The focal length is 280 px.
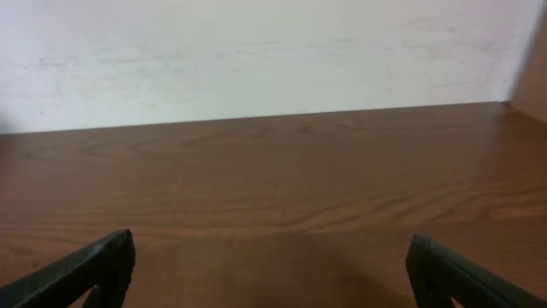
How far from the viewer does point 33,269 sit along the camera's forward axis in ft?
0.97

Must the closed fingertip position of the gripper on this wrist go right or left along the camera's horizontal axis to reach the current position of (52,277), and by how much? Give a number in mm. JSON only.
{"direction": "left", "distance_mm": 49}

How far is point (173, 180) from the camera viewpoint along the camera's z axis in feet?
1.39

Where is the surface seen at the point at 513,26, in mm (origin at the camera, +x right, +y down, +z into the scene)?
(482, -250, 548)

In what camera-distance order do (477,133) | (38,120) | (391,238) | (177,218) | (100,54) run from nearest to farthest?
(391,238)
(177,218)
(477,133)
(100,54)
(38,120)

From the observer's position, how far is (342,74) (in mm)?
583

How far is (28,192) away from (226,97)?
1.221ft

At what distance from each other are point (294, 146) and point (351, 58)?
0.23 meters

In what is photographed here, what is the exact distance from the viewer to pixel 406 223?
0.33 metres

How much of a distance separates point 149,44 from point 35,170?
300 mm

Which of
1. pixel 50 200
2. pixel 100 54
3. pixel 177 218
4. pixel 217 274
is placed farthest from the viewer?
pixel 100 54

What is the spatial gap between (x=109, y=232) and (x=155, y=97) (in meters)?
0.34

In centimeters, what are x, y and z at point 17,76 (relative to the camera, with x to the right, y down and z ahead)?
(-52.0, -15.6, 56.4)

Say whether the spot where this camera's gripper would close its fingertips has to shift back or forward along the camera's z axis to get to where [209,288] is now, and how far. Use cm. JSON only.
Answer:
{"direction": "forward", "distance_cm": 17.2}

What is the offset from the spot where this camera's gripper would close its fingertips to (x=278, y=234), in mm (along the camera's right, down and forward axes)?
(9, 60, 227)

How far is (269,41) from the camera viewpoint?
1.769 feet

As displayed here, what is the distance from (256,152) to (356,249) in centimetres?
24.6

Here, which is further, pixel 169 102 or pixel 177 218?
pixel 169 102

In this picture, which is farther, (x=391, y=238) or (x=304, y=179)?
(x=304, y=179)

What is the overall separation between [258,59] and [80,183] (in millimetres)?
382

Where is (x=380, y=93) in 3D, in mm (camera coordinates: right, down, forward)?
(242, -130, 609)

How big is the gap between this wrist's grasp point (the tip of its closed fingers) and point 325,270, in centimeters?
20.8

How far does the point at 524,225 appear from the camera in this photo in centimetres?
31.4

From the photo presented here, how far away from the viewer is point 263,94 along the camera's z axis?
23.43 inches

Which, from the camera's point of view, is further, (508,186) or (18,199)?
(18,199)

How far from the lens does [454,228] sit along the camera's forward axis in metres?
0.32

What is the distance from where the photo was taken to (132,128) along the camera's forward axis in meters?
0.60
